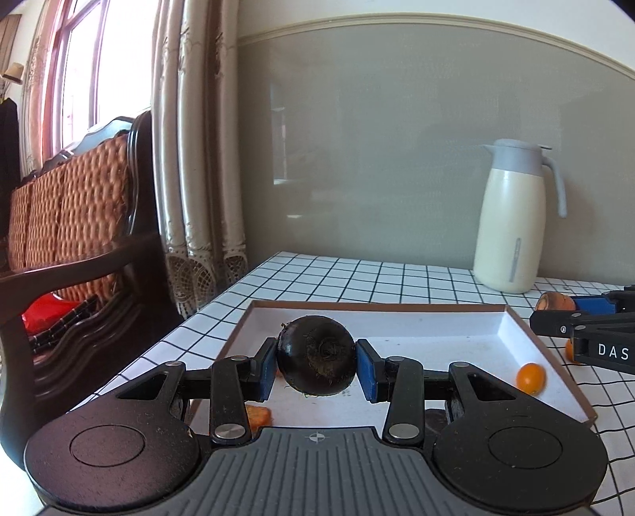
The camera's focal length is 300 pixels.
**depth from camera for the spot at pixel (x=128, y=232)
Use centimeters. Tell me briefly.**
I'd say 62.9 centimeters.

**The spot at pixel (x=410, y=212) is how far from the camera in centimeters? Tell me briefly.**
It's roughly 59.2 centimeters from the lens.

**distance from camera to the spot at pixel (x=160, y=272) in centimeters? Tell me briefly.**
It's about 67.9 centimeters away.

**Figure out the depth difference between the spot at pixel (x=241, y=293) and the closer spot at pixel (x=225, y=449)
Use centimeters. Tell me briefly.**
Just about 42.9 centimeters.

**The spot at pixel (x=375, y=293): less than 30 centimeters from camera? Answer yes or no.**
No.

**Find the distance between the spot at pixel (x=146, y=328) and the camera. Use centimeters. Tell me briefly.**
Looks like 67.1 centimeters.

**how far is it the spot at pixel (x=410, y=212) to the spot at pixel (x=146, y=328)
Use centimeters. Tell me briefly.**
It comes to 69.6 centimeters.

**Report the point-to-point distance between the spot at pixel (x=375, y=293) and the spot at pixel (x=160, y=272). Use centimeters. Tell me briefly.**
They're about 53.1 centimeters apart.

